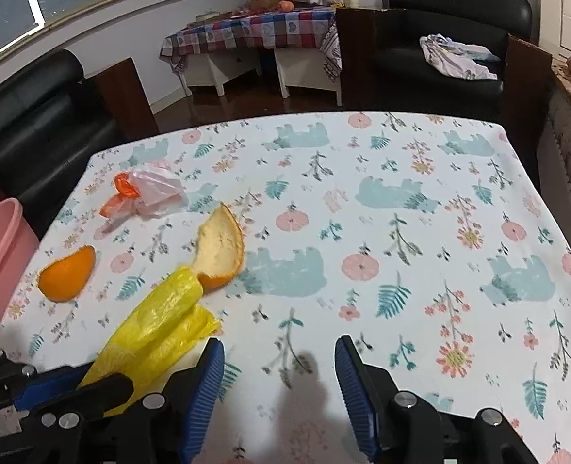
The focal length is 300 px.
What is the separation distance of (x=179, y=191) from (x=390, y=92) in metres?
1.223

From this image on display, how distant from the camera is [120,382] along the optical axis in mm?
111

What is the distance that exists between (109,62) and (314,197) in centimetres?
200.1

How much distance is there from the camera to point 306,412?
0.124 m

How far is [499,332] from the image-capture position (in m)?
0.132

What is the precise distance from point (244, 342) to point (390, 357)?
0.080m

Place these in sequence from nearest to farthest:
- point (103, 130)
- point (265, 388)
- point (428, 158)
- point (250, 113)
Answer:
point (265, 388)
point (428, 158)
point (103, 130)
point (250, 113)

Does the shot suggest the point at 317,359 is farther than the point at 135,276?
No

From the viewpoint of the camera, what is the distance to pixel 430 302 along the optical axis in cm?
15.5

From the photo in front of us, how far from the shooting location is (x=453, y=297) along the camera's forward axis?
15.5 cm

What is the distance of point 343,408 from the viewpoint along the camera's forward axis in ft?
0.402

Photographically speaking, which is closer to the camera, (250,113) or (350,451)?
(350,451)

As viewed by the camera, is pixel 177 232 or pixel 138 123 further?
pixel 138 123

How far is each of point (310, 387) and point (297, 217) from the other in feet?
0.398

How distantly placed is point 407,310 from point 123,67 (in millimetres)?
1312

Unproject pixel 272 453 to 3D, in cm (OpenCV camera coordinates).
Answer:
(-0.6, 10.2, 11.1)

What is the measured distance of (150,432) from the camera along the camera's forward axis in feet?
0.192

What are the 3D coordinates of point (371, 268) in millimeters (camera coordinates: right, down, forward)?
(53, 22, 178)

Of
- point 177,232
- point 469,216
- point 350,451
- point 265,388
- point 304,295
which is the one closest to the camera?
point 350,451

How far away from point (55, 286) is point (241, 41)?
169.2 cm

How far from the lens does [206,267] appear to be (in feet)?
0.583

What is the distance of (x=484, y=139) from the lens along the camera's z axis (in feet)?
0.848

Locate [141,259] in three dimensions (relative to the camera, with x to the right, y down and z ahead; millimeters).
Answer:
(-113, 19, 215)
